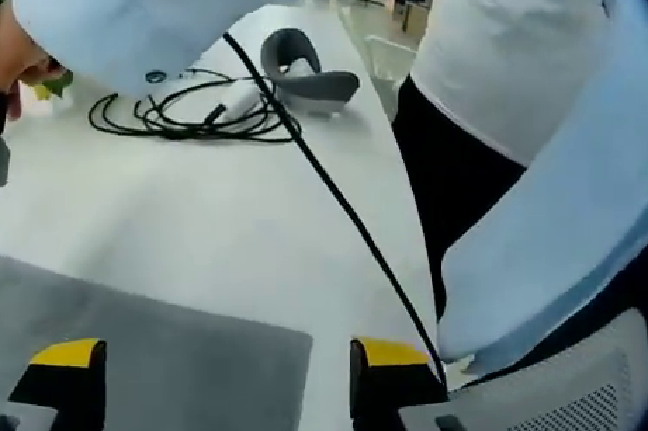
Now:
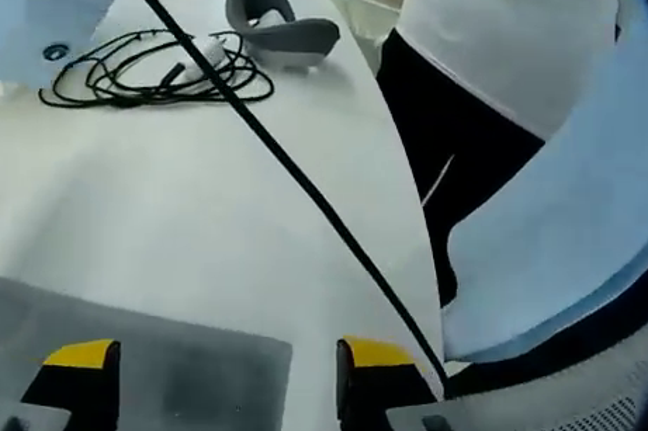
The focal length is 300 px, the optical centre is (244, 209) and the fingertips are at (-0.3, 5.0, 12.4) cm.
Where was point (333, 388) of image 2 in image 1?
[347, 385]
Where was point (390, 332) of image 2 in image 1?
[402, 333]
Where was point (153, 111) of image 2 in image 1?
[198, 145]
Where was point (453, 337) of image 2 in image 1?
[447, 340]
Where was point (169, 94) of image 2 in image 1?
[212, 131]
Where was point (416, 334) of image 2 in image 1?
[424, 338]
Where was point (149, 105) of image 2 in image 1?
[194, 140]
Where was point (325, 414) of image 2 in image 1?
[339, 411]
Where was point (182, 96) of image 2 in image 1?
[223, 133]
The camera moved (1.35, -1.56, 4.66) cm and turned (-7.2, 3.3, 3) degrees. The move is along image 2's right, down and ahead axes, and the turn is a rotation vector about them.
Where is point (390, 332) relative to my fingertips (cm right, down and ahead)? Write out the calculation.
Match in image 1: (402, 333)
Lens distortion: large, but it mostly cancels out here
Without the rotation = (402, 333) rotated by (7.2, -3.3, -3) degrees = (380, 281)
Shift in y = 281 - 332 = -51 px
Pixels from centre = 281 - 209 = 72 px
Depth = (focal length · move down - pixels from centre · move ahead) / shift = (300 · (-1.56) - 72 · 4.66) / (-51) = (-468 - 335.52) / (-51) = -803.52 / (-51) = 15.8 cm
Right of the camera ≈ 9.0 cm
Down from the camera ≈ 7.6 cm
From the fingertips = (right, down, depth) - fingertips = (9.0, 7.6, 15.8) - (-0.3, 5.0, 12.4) = (9.3, 2.6, 3.4) cm
Would the fingertips close on that exact spot? no
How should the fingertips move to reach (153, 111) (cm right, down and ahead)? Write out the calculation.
Match in image 1: (198, 145)
Lens distortion: too large to triangulate
Estimated depth ≈ 28.6 cm
Right of the camera ≈ -9.3 cm
Down from the camera ≈ -10.0 cm
From the fingertips = (right, down, depth) - fingertips = (-9.3, -10.0, 28.6) - (-0.3, 5.0, 12.4) = (-9.0, -15.0, 16.2) cm
Would the fingertips close on that exact spot? no
